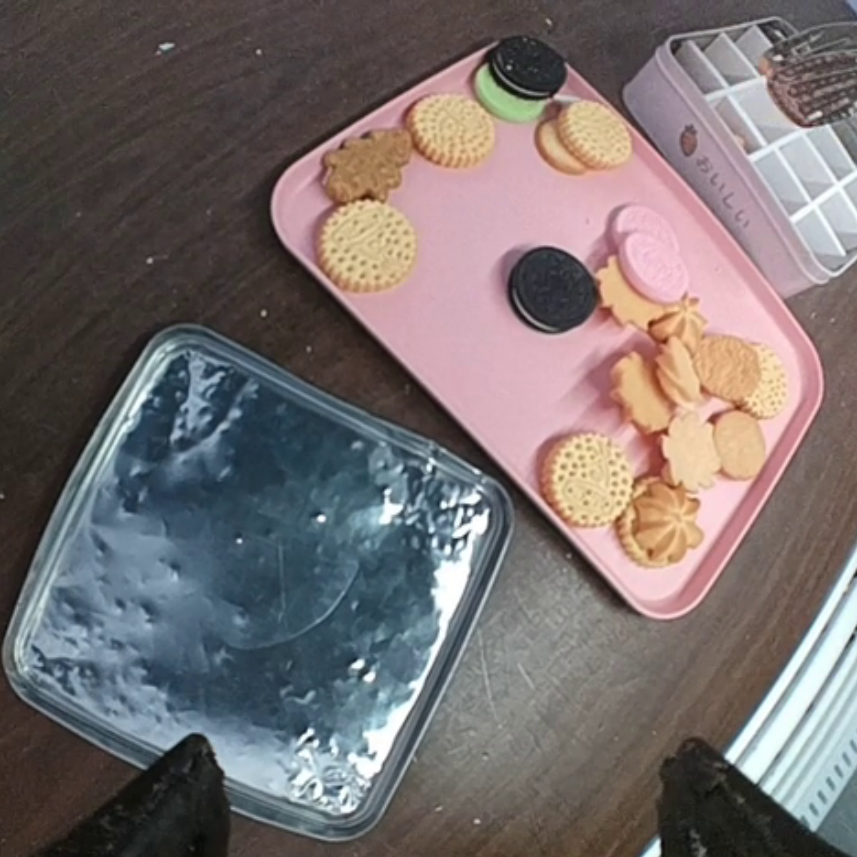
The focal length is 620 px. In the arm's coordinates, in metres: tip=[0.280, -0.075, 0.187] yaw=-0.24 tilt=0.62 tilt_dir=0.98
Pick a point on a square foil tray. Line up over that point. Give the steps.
Square foil tray: pixel (264, 568)
Where the gripper would land: (346, 636)
Gap right in the picture ≈ -0.037 m
Gap up in the picture ≈ 0.029 m
Picture right, in the arm's axes = (cos(yaw), sin(yaw)) = (cos(-0.24), sin(-0.24)) = (0.971, -0.238)
Picture up, in the arm's axes = (-sin(yaw), cos(yaw)) = (0.238, 0.971)
Move = gap right × picture right + gap up × picture up = -0.037 × (0.971, -0.238) + 0.029 × (0.238, 0.971) = (-0.029, 0.037) m
Goal = tip + move = (0.280, -0.075) + (-0.029, 0.037) = (0.251, -0.038) m
Length of the move = √((-0.029)² + 0.037²) = 0.047 m
Already lined up (within 0.02 m)? 0.047 ≥ 0.02, so no
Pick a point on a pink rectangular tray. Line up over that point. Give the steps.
Pink rectangular tray: pixel (520, 389)
Where the gripper would land: (346, 636)
Gap right in the picture ≈ 0.082 m
Gap up in the picture ≈ 0.118 m
Picture right, in the arm's axes = (cos(yaw), sin(yaw)) = (cos(-0.24), sin(-0.24)) = (0.971, -0.238)
Picture up, in the arm's axes = (-sin(yaw), cos(yaw)) = (0.238, 0.971)
Move = gap right × picture right + gap up × picture up = 0.082 × (0.971, -0.238) + 0.118 × (0.238, 0.971) = (0.108, 0.095) m
Goal = tip + move = (0.280, -0.075) + (0.108, 0.095) = (0.388, 0.020) m
Length of the move = √(0.108² + 0.095²) = 0.144 m
Already lined up (within 0.02 m)? 0.144 ≥ 0.02, so no
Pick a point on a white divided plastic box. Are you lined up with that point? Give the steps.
White divided plastic box: pixel (806, 196)
Where the gripper would land: (346, 636)
Gap right in the picture ≈ 0.271 m
Gap up in the picture ≈ 0.255 m
Picture right, in the arm's axes = (cos(yaw), sin(yaw)) = (cos(-0.24), sin(-0.24)) = (0.971, -0.238)
Picture up, in the arm's axes = (-sin(yaw), cos(yaw)) = (0.238, 0.971)
Move = gap right × picture right + gap up × picture up = 0.271 × (0.971, -0.238) + 0.255 × (0.238, 0.971) = (0.324, 0.183) m
Goal = tip + move = (0.280, -0.075) + (0.324, 0.183) = (0.604, 0.108) m
Length of the move = √(0.324² + 0.183²) = 0.372 m
Lined up (within 0.02 m)? 0.372 ≥ 0.02, so no
